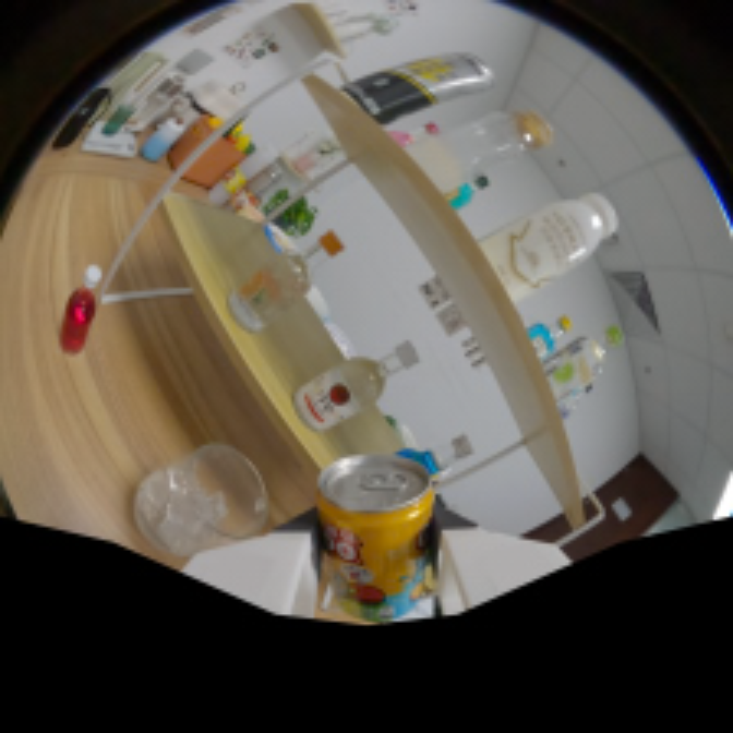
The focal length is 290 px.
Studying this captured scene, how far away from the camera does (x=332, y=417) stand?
210 millimetres

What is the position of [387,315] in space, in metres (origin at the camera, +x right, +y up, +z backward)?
(0.147, 0.369, -1.973)

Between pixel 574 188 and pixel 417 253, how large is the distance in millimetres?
1388

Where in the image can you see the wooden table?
(99, 377)

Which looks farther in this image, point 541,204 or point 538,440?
point 541,204

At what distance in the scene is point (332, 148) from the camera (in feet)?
3.640

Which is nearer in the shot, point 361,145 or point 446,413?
point 361,145

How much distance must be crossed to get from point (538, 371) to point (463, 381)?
1.938m

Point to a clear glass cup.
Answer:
(197, 495)

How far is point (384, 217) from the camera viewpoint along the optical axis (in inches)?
71.00

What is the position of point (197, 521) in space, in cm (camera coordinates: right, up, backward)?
(-9.3, -8.5, -12.0)

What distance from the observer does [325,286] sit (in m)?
1.981

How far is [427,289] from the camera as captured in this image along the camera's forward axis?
1.888 m

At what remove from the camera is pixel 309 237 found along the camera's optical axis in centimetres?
190.8

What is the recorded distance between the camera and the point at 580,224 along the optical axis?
5.50 inches

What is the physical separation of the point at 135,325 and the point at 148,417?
0.395 ft

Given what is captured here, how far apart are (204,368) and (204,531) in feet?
0.912

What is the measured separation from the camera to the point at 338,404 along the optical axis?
7.99 inches

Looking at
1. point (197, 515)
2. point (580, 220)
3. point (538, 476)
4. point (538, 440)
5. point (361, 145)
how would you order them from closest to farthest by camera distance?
1. point (197, 515)
2. point (580, 220)
3. point (361, 145)
4. point (538, 440)
5. point (538, 476)
